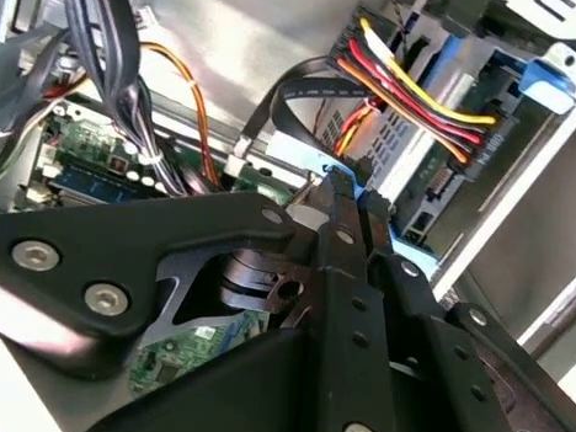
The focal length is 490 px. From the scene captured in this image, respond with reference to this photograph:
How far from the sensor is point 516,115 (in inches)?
6.41

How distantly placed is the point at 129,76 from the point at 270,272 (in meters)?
0.117

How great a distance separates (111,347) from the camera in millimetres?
68

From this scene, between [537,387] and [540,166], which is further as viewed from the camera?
[540,166]

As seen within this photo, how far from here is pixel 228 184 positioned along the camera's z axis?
271 millimetres

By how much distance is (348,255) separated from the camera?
0.114 m

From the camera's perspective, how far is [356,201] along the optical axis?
0.149 metres

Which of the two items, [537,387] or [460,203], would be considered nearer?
[537,387]

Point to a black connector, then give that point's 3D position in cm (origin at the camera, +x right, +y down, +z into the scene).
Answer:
[475, 152], at (6.2, -2.1, 15.8)

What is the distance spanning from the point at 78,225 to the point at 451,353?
0.069 metres

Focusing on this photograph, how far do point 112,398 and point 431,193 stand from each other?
0.136m

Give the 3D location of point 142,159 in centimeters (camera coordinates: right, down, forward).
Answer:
(-8.6, -3.3, 29.7)

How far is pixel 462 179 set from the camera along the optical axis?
17.2 centimetres

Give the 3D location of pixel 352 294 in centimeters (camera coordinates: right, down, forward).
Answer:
(1.2, 1.5, 9.3)

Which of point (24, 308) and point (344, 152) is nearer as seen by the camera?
point (24, 308)

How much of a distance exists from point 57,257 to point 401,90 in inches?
4.75

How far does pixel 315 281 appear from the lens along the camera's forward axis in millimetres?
99

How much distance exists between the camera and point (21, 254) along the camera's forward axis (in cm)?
7.2
